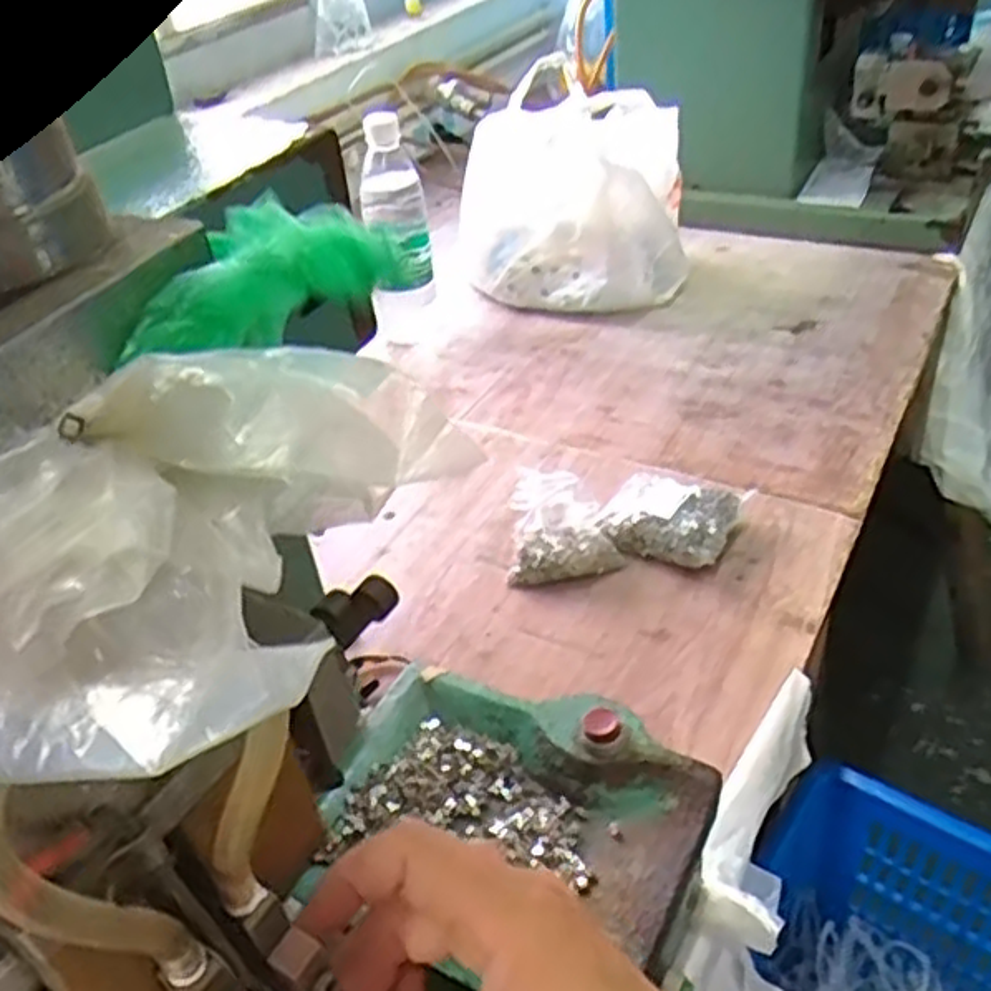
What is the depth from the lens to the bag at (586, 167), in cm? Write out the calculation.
Edge pixels: (560, 52), (560, 312)
Real size across the view ~ 26.5 cm
Apparent size = 312 - 52 = 260 px
Focal length ~ 930 px
Depth = focal length * real size / apparent size = 930 * 26.5 / 260 = 94.8 cm
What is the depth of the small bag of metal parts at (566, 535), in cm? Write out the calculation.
Edge pixels: (561, 470), (561, 582)
Real size across the view ~ 8.1 cm
Apparent size = 582 - 470 = 112 px
Depth = focal length * real size / apparent size = 930 * 8.1 / 112 = 67.3 cm
